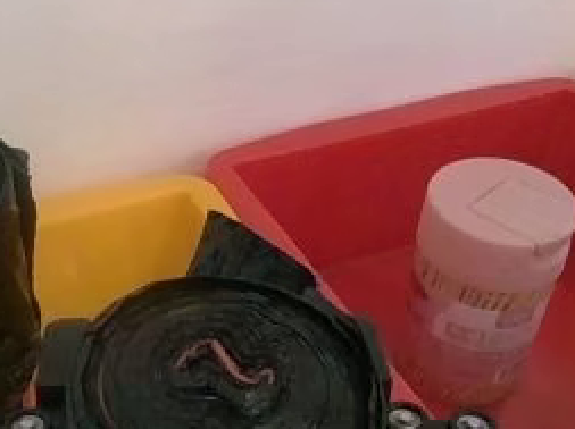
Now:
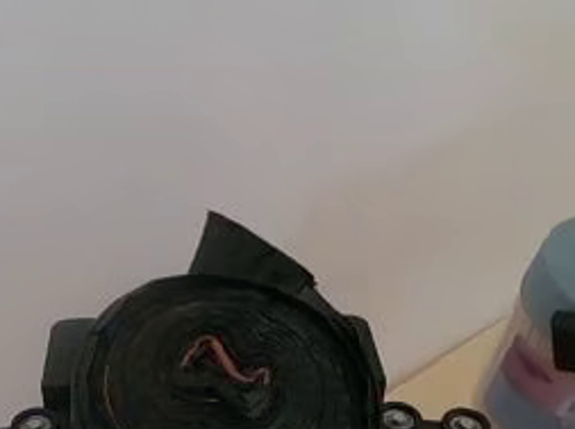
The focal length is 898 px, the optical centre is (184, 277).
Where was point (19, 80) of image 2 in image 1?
out of view
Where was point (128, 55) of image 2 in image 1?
out of view
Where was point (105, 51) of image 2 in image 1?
out of view
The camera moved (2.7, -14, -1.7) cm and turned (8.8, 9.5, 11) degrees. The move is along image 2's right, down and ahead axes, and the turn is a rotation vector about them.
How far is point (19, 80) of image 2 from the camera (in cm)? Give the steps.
In image 1: out of view, so can't triangulate
Depth by eye: about 28.7 cm
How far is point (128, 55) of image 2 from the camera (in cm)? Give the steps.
In image 1: out of view, so can't triangulate
Depth by eye: about 31.1 cm
